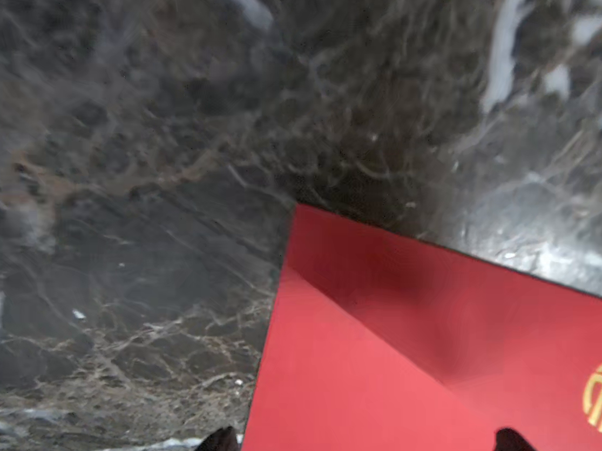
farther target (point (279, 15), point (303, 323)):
point (303, 323)
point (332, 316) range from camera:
0.11 m
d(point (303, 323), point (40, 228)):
0.08 m
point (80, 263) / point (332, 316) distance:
0.08 m
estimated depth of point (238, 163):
0.10 m
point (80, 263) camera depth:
0.13 m
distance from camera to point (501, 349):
0.10 m
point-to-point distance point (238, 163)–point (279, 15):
0.04 m
